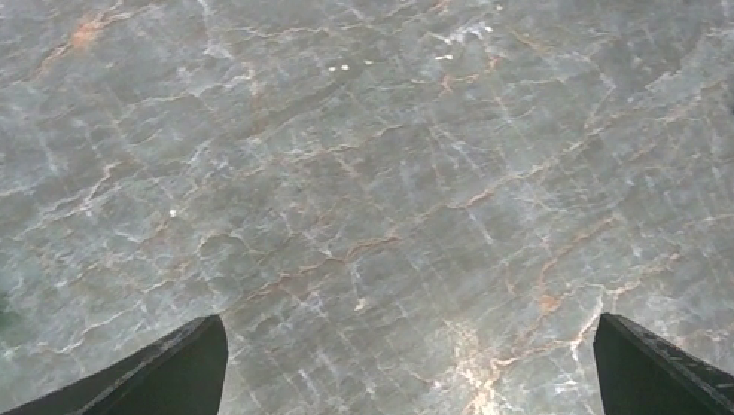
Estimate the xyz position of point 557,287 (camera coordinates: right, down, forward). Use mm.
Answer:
(108, 45, 356)

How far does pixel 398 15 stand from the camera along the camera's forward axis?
37.7 centimetres

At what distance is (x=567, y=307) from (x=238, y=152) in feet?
0.654

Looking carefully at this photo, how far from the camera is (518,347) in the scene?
34.6 cm

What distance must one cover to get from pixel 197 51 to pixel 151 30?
26mm

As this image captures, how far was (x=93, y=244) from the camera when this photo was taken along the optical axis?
32.9 centimetres

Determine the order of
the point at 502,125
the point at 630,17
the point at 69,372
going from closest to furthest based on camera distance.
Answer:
the point at 69,372
the point at 502,125
the point at 630,17

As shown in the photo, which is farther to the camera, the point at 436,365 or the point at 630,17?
the point at 630,17

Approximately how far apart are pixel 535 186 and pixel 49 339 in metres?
0.265

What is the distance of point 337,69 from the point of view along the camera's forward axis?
0.365 meters

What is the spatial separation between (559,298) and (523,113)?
0.109 metres

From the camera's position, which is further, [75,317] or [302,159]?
[302,159]

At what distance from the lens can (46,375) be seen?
12.34 inches

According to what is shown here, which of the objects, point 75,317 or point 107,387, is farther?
point 75,317

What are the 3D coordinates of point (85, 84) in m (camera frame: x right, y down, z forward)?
(-0.143, -0.062, 0.345)

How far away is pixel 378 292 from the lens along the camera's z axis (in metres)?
0.342

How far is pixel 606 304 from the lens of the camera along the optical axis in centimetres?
35.8

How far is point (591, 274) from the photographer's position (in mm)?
360

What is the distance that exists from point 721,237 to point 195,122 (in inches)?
12.29

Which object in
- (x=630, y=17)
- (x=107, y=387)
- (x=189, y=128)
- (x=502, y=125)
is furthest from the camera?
(x=630, y=17)

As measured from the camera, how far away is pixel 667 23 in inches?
15.82

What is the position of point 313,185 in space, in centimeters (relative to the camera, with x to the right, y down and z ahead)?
(-2.8, -1.2, 35.0)

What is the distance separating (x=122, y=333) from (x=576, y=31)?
30.7cm
